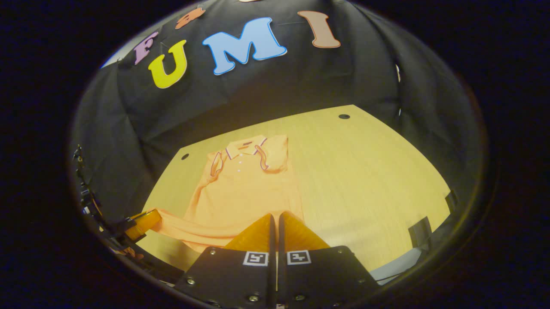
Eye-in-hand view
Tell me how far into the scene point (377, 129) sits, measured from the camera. Point (377, 129) sits about 42.4 cm away.
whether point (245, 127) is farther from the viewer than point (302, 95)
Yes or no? Yes
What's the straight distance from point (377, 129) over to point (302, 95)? They're about 38.3 cm apart.
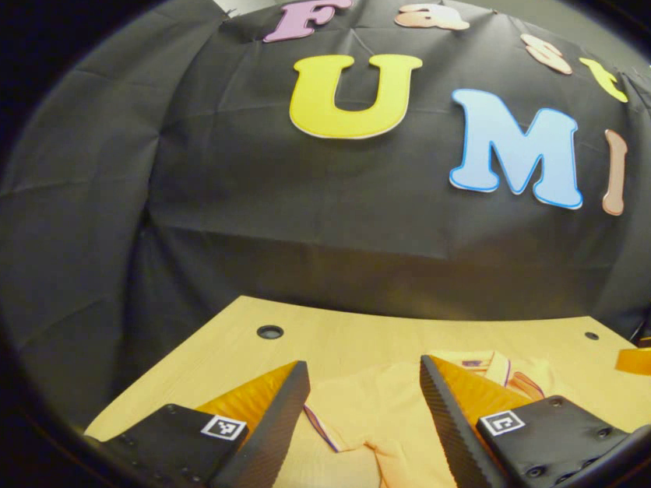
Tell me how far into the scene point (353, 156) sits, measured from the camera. Point (353, 156) sits about 58.2 cm away.
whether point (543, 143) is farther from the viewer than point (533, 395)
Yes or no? Yes
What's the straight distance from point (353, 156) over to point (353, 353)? They're about 51.3 cm apart.
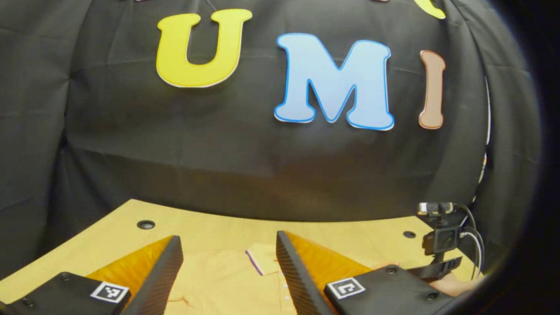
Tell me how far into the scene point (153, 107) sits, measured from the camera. Point (153, 107) sits about 62.3 cm away.
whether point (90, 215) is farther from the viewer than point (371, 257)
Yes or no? Yes
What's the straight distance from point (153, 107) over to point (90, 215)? They're about 70.3 cm apart.
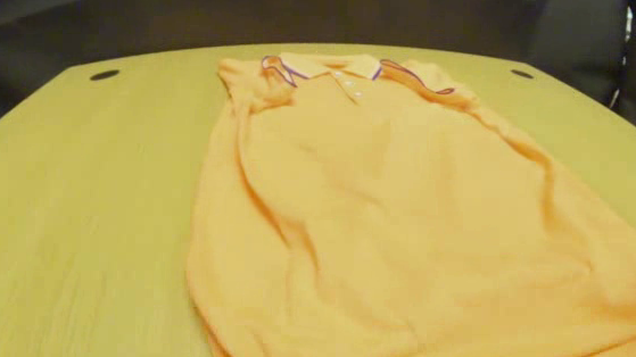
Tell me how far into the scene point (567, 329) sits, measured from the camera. Point (567, 329) sits about 16.9 cm away.
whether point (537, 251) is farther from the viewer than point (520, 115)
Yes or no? No
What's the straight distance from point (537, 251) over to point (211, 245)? They're about 23.1 cm apart.
